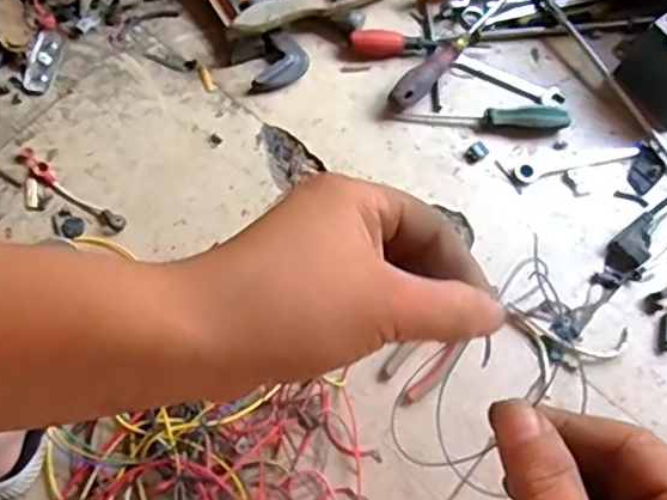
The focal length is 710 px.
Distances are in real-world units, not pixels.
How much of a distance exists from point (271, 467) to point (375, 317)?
0.479 meters

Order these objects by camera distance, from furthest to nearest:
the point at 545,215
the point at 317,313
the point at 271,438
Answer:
the point at 545,215 → the point at 271,438 → the point at 317,313

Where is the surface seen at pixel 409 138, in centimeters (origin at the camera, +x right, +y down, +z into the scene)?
(8.5, -12.6, 81.0)

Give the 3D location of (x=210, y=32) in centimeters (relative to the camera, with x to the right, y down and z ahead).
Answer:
(-14.2, -25.2, 82.7)

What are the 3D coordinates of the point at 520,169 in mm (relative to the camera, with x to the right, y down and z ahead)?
(208, -90, 802)

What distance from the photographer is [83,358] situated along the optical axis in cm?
21.4

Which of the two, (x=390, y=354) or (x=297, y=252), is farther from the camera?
(x=390, y=354)

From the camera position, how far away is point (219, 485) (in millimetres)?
647

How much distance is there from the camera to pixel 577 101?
33.48 inches

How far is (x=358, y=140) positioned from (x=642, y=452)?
0.615 m

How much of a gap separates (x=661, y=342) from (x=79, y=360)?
0.682m

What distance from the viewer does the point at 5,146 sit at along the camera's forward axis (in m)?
0.766

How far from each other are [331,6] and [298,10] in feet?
0.139

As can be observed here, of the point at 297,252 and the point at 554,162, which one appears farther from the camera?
the point at 554,162

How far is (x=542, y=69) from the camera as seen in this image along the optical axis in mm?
862

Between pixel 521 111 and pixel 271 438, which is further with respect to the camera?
pixel 521 111

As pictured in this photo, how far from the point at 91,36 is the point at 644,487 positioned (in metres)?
0.780

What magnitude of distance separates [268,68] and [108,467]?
1.502 ft

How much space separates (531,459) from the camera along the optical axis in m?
0.218

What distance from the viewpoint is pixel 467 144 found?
32.06 inches

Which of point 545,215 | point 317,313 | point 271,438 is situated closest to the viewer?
point 317,313

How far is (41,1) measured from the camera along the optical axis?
0.820 m

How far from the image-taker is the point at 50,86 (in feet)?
2.613
